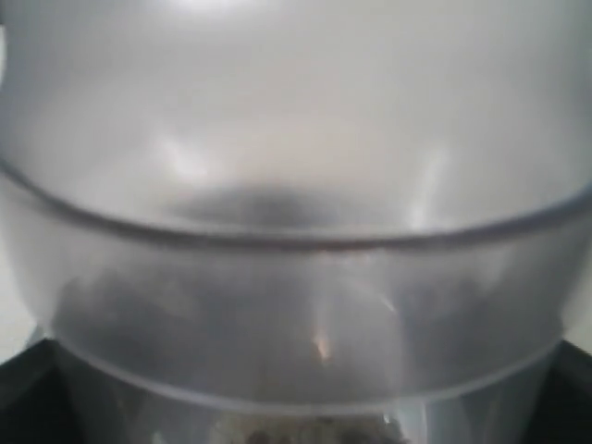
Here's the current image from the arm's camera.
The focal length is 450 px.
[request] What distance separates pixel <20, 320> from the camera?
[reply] about 10.3 inches
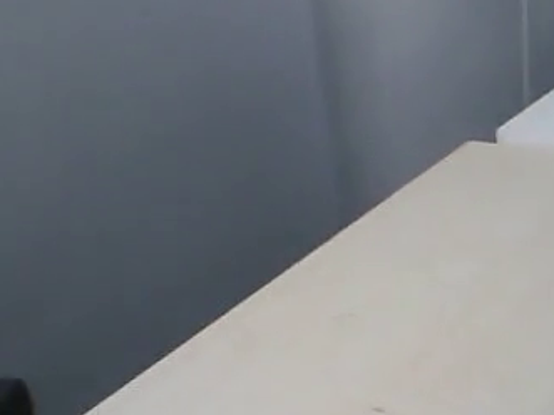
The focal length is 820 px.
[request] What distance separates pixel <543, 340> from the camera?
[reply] about 21.6 inches
